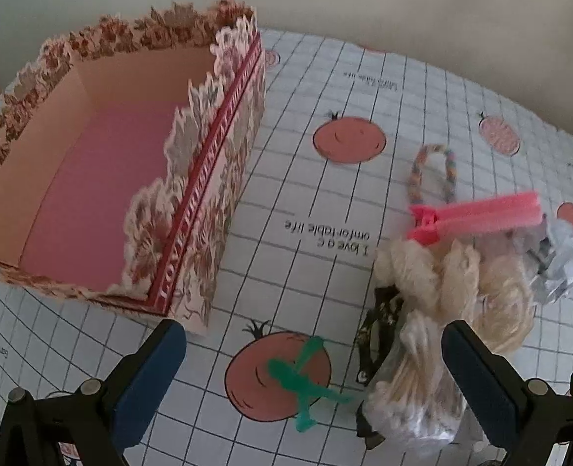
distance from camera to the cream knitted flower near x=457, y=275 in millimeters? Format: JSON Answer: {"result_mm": 158}
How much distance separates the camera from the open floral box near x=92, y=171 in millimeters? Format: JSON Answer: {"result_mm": 259}
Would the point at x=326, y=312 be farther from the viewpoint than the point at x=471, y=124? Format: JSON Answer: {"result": false}
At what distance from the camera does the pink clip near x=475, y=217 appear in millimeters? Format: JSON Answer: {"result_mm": 182}
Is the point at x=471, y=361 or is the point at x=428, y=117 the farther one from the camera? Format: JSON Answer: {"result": "point at x=428, y=117"}
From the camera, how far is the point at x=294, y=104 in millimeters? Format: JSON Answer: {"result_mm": 297}
